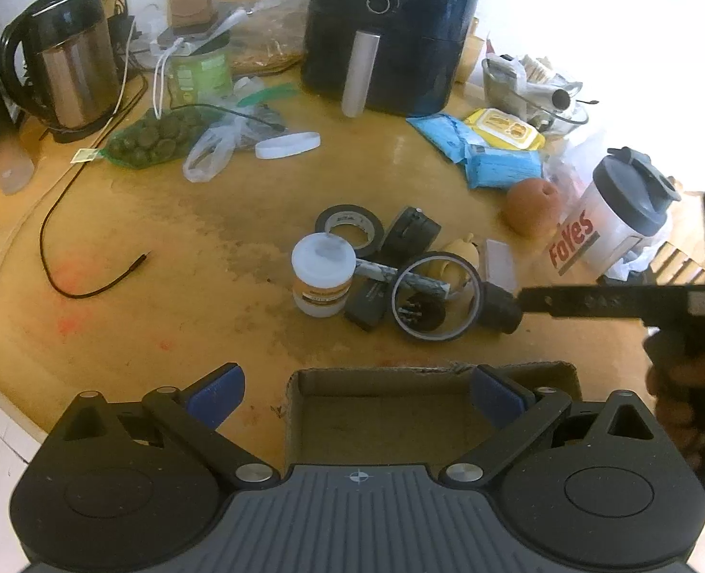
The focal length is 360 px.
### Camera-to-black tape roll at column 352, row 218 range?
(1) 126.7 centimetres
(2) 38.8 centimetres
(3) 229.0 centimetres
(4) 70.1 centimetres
(2) 38.8 centimetres

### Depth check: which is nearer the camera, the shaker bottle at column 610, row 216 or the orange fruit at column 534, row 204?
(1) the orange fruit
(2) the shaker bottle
(2) the shaker bottle

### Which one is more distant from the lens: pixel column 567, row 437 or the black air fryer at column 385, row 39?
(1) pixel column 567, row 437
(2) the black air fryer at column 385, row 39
(2) the black air fryer at column 385, row 39

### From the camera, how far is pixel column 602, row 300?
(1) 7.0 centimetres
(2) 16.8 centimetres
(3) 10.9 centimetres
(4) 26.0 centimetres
(2) 16.8 centimetres

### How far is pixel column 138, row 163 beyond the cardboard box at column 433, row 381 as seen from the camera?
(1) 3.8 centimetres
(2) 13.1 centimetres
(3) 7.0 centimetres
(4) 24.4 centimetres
(2) 13.1 centimetres

